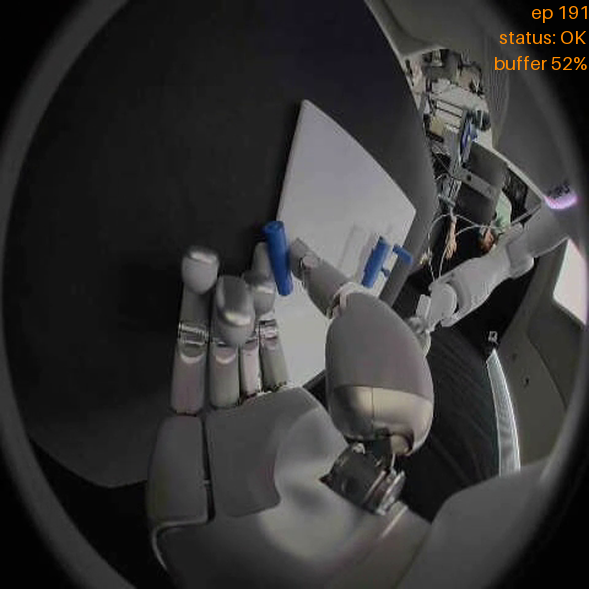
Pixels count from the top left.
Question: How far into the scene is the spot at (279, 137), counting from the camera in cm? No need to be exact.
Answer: 9 cm.

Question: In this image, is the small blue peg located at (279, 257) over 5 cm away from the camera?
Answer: Yes.

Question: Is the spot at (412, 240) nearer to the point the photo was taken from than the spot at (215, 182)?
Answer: No.

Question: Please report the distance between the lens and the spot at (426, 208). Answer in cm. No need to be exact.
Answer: 38 cm.

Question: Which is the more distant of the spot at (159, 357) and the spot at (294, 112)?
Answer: The spot at (159, 357).

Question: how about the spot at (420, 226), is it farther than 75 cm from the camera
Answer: No.

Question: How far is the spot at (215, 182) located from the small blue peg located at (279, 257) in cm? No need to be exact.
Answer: 6 cm.

